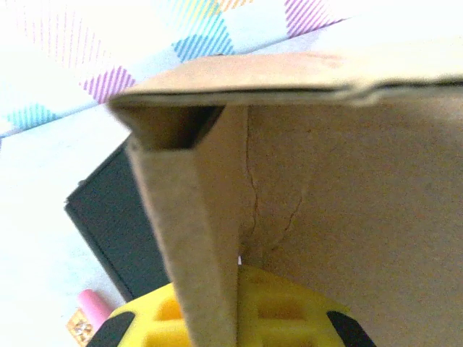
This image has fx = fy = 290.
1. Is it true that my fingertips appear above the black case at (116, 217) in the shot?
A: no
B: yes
A
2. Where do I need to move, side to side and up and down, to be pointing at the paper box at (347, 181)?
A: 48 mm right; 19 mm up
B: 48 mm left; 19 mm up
A
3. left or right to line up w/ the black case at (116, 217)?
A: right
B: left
B
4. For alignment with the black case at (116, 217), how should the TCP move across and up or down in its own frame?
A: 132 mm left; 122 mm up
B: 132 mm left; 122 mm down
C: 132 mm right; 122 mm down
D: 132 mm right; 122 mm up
B
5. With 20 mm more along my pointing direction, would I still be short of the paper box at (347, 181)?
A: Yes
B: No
A
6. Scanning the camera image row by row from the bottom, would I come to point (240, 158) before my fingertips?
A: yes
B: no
B
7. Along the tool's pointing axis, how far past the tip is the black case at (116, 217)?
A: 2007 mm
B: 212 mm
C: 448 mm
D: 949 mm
B
